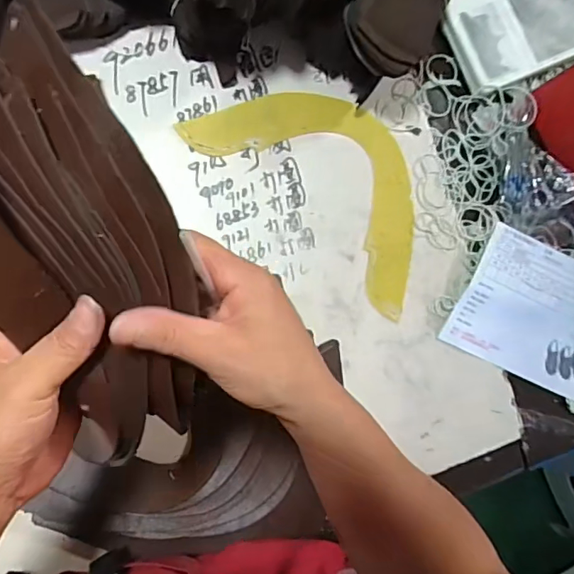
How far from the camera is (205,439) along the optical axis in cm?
50.6

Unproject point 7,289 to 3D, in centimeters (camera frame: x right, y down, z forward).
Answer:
(-13.5, 0.1, 23.4)

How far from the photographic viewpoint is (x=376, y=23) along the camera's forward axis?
490mm

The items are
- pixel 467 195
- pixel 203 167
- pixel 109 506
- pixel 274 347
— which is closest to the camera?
pixel 274 347

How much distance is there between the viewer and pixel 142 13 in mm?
534

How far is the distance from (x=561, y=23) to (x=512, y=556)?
1.443m

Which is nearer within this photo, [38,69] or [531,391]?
[38,69]

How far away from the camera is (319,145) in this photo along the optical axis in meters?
0.578

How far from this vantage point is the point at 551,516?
1.427 meters

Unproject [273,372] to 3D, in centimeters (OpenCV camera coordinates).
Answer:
(-0.7, 4.5, 26.0)

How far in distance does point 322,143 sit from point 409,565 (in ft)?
1.411

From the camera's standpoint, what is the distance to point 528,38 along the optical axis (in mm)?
632

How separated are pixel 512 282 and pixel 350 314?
18.7 cm

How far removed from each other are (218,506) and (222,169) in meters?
0.360

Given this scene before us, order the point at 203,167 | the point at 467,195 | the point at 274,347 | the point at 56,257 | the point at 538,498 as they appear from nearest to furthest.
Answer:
the point at 56,257, the point at 274,347, the point at 203,167, the point at 467,195, the point at 538,498

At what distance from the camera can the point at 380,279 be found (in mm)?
587

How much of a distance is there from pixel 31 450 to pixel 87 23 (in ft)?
1.407

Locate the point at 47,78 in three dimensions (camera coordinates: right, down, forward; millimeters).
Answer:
(-119, -103, 250)

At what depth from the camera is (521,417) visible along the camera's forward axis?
613 millimetres

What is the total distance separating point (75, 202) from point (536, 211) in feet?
1.811

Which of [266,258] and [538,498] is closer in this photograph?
[266,258]

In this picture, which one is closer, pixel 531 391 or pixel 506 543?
pixel 531 391

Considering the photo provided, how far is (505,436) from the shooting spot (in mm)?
608
